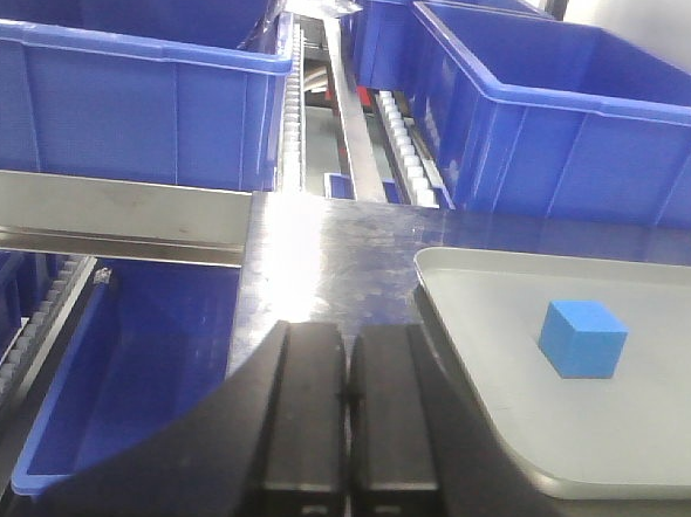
<question>the depth at the blue block near [583, 337]? Report lengths in cm.</question>
<answer>35.5</answer>
<question>How far into the scene is the steel tabletop near [325, 262], counting from the camera? Report lengths in cm.</question>
<answer>46.6</answer>
<question>Which has the larger depth value, the spot at pixel [558, 303] or the spot at pixel [573, 152]?</question>
<answer>spot at pixel [573, 152]</answer>
<question>the spot at pixel [506, 28] vs the shelf near [114, 209], which is further away</question>
<answer>spot at pixel [506, 28]</answer>
<question>How distant is the steel tabletop near [325, 262] from the shelf near [114, 209]? Report lengths in cm.</question>
<answer>25.3</answer>
<question>Determine whether the spot at pixel [179, 98] is positioned farther from the camera than the spot at pixel [269, 275].</question>
<answer>Yes.</answer>
<question>From where this photo was taken, how far away is the spot at pixel [84, 209]? Report lengths in cm.</question>
<answer>58.1</answer>
